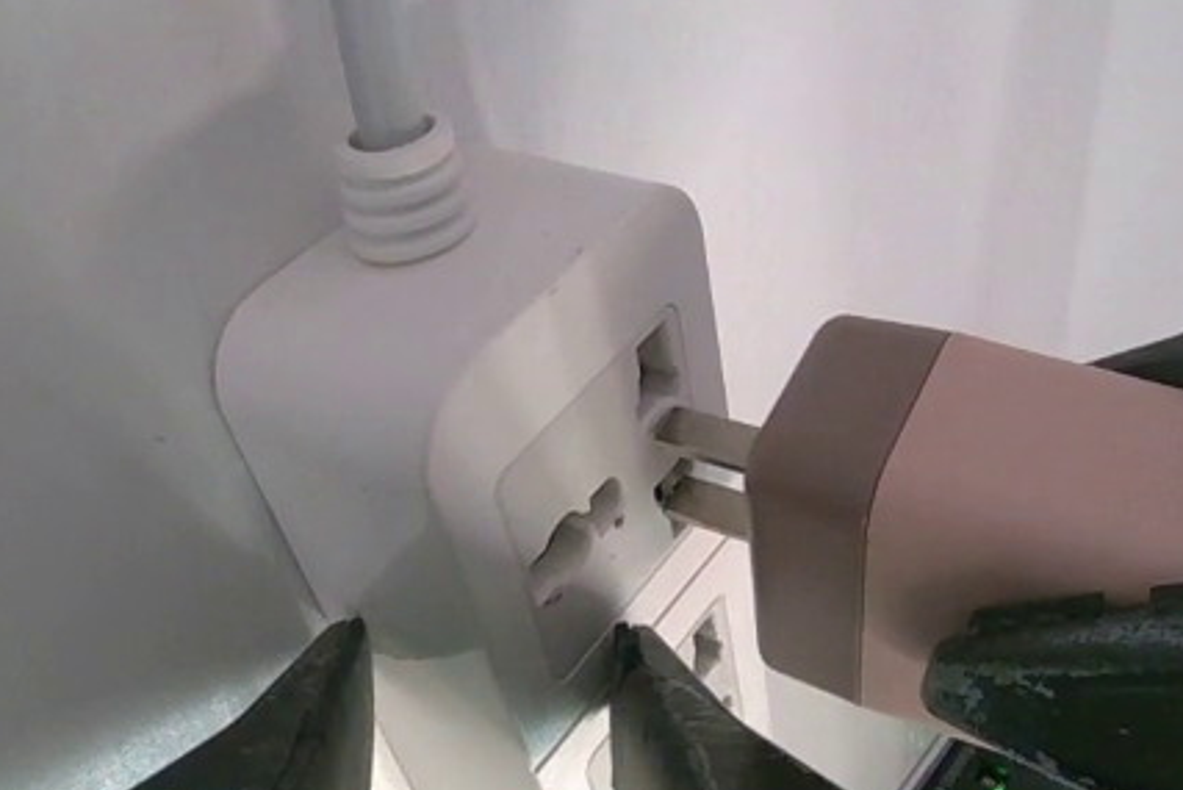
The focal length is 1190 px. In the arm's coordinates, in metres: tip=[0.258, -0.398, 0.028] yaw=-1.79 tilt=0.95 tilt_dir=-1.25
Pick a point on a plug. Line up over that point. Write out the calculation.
Plug: pixel (982, 472)
Where the gripper would land: (489, 645)
Error right in the image ≈ 0.008 m
Error up in the image ≈ 0.036 m
Image right, in the arm's axes = (cos(yaw), sin(yaw)) = (cos(-1.79), sin(-1.79)) = (-0.217, -0.976)
Image up, in the arm's axes = (-sin(yaw), cos(yaw)) = (0.976, -0.217)
Move = error right * image right + error up * image up = 0.008 * (-0.217, -0.976) + 0.036 * (0.976, -0.217) = (0.033, -0.016) m
Target = tip + move = (0.258, -0.398) + (0.033, -0.016) = (0.291, -0.414) m
Distance to move = sqrt(0.033^2 + (-0.016)^2) = 0.037 m
Lined up before moving (within 0.02 m)? 0.037 >= 0.02, so no
